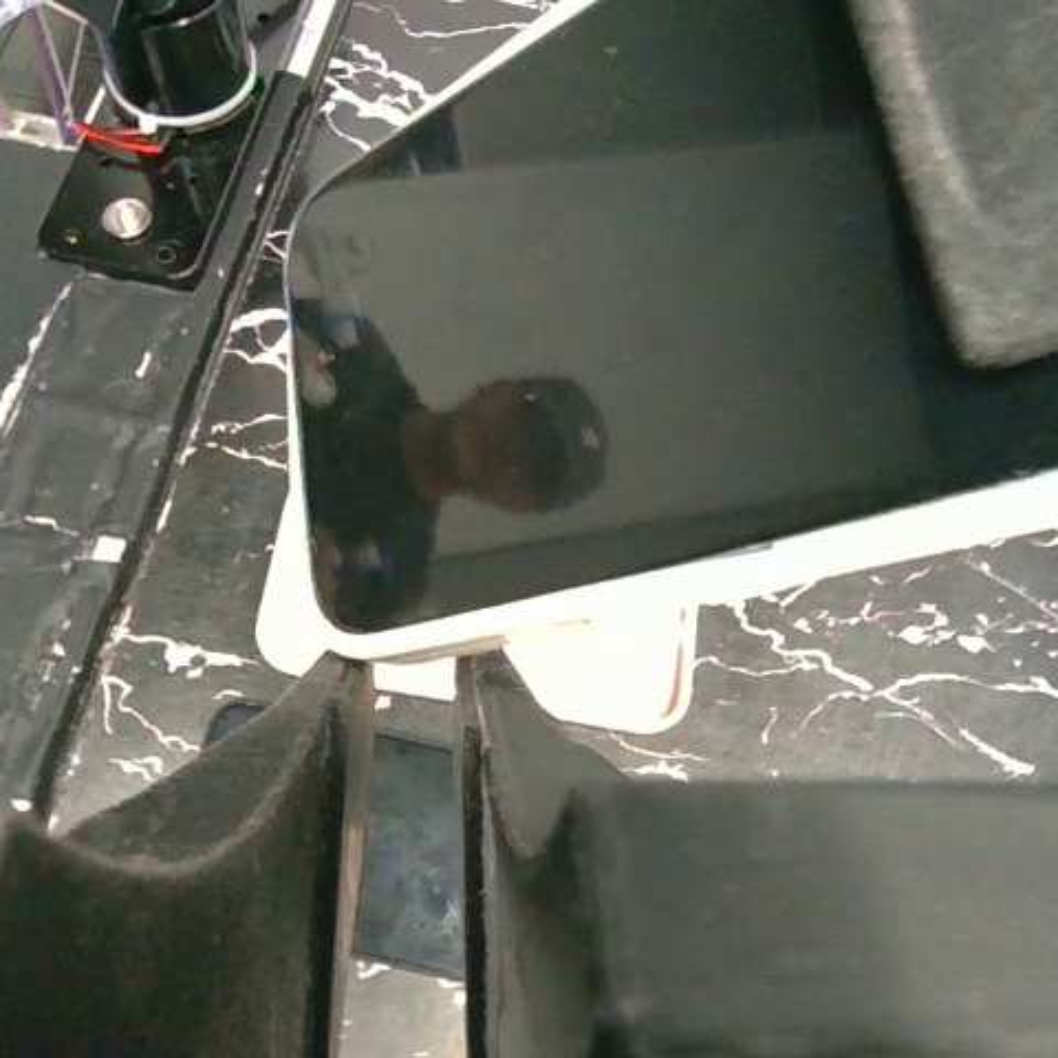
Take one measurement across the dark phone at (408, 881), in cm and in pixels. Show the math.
True size ≈ 7.1 cm
Edges: (408, 739), (408, 966)
Size in the image = 966 - 739 = 227 px
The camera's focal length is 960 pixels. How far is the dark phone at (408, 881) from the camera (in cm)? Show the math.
Depth = focal length · true size / size in the image = 960 · 7.1 / 227 = 30.0 cm
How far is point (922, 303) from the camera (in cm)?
8.6
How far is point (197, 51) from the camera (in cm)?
37.9
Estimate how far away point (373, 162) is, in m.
0.134
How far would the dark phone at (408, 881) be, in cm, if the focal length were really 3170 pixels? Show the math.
Depth = focal length · true size / size in the image = 3170 · 7.1 / 227 = 99.1 cm
